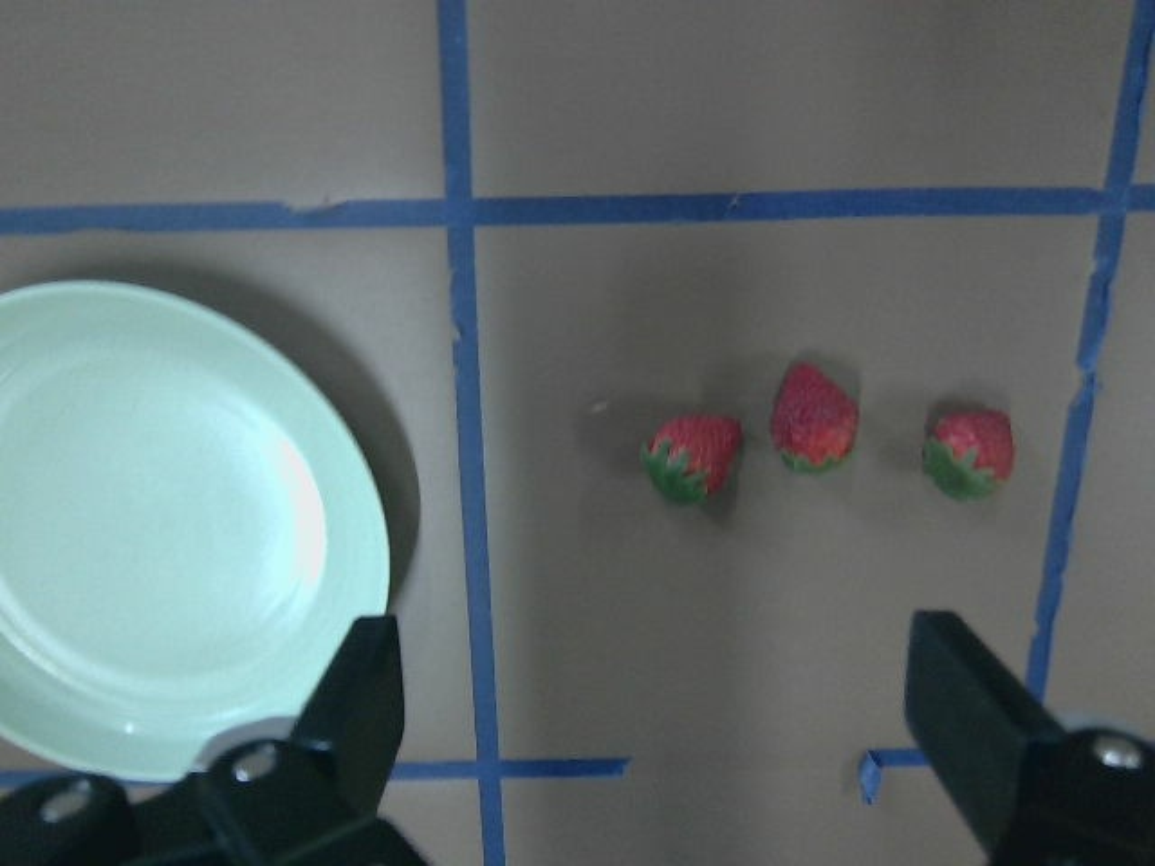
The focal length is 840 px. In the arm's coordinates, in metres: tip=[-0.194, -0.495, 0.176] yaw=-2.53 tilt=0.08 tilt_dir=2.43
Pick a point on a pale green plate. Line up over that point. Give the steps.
Pale green plate: at (194, 545)
Spot straight below the gripper: (621, 404)
Gap right in the picture: about -0.171 m
Gap up in the picture: about -0.052 m
Picture right, in the arm's axes = (cos(yaw), sin(yaw)) = (cos(-2.53), sin(-2.53)) = (-0.819, -0.574)
Picture up, in the arm's axes = (-sin(yaw), cos(yaw)) = (0.574, -0.819)
Move = gap right * picture right + gap up * picture up = -0.171 * (-0.819, -0.574) + (-0.052) * (0.574, -0.819) = (0.110, 0.141) m
New position = tip + move = (-0.194, -0.495) + (0.110, 0.141) = (-0.084, -0.354) m
Length of the move = sqrt(0.110^2 + 0.141^2) = 0.179 m
Already lined up (within 0.02 m)? 0.179 >= 0.02, so no
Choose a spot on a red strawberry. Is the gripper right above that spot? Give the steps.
Red strawberry: at (688, 459)
Spot straight below the gripper: (621, 404)
Gap right in the picture: about 0.022 m
Gap up in the picture: about -0.013 m
Picture right, in the arm's axes = (cos(yaw), sin(yaw)) = (cos(-2.53), sin(-2.53)) = (-0.819, -0.574)
Picture up, in the arm's axes = (-sin(yaw), cos(yaw)) = (0.574, -0.819)
Move = gap right * picture right + gap up * picture up = 0.022 * (-0.819, -0.574) + (-0.013) * (0.574, -0.819) = (-0.025, -0.002) m
New position = tip + move = (-0.194, -0.495) + (-0.025, -0.002) = (-0.219, -0.497) m
Length of the move = sqrt((-0.025)^2 + (-0.002)^2) = 0.025 m
Lined up (within 0.02 m)? 0.025 >= 0.02, so no
